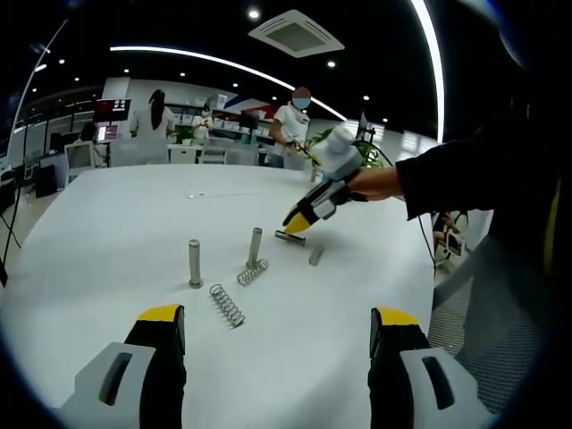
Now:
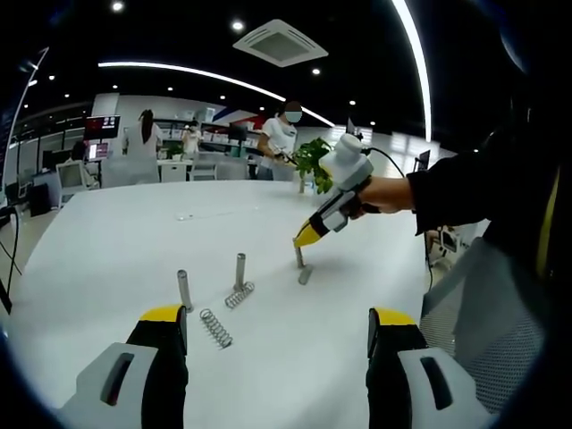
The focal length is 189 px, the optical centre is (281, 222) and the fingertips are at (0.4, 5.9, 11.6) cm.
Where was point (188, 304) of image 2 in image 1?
[197, 279]
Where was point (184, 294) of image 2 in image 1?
[194, 267]
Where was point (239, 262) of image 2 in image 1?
[254, 236]
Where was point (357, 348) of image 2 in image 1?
[362, 339]
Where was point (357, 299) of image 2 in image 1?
[365, 287]
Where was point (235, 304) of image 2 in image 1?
[248, 281]
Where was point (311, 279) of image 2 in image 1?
[322, 261]
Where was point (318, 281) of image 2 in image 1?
[328, 264]
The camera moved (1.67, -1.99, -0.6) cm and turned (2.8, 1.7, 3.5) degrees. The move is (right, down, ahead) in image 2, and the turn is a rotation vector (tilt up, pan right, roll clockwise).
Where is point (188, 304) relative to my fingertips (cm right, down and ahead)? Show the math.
Same point in image 1: (197, 279)
Lens distortion: too large to triangulate
Estimated depth ≈ 19.6 cm
Right of the camera ≈ -11.4 cm
Down from the camera ≈ 10.0 cm
From the fingertips = (right, down, depth) − fingertips = (-11.4, 10.0, 19.6) − (0.4, 5.9, 11.6) = (-11.8, 4.1, 8.0) cm
Between the fingers? no
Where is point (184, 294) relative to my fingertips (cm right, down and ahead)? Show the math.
Same point in image 1: (194, 267)
Lens distortion: too large to triangulate
Estimated depth ≈ 19.0 cm
Right of the camera ≈ -11.3 cm
Down from the camera ≈ 8.4 cm
From the fingertips = (right, down, depth) − fingertips = (-11.3, 8.4, 19.0) − (0.4, 5.9, 11.6) = (-11.7, 2.5, 7.4) cm
Between the fingers? no
